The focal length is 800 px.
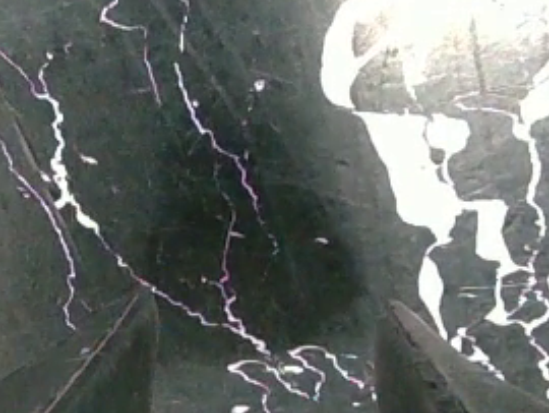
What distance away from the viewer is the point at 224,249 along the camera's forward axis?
15.3 centimetres

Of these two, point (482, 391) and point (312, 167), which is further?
point (312, 167)

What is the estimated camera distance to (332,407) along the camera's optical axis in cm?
17.4

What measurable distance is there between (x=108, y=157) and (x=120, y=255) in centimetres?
2.0

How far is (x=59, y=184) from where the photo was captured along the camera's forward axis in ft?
0.471

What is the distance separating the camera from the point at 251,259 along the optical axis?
0.155 metres

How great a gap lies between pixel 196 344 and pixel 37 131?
5.4 cm

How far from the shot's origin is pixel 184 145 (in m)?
0.143

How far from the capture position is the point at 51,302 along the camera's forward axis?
15.5 cm

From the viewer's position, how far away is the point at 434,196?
152mm

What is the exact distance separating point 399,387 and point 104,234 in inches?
2.46

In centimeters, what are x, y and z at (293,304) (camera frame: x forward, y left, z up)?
(16.0, -0.4, -2.0)

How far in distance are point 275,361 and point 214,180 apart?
0.143ft

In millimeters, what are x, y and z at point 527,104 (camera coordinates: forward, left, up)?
(145, -46, 18)

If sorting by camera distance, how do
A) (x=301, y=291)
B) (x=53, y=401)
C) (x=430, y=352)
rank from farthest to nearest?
(x=301, y=291) > (x=430, y=352) > (x=53, y=401)

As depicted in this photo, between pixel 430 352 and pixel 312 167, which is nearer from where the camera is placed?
pixel 430 352

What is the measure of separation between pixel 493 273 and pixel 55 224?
8.6cm

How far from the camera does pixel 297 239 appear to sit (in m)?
0.154

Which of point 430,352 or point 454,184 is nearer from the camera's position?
point 430,352

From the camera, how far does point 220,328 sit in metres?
0.161

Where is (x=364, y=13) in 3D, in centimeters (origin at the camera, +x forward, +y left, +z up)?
(13.5, -1.5, 3.3)

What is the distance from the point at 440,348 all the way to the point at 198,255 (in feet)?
0.181

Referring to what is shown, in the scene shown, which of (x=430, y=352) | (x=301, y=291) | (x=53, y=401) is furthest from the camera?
(x=301, y=291)
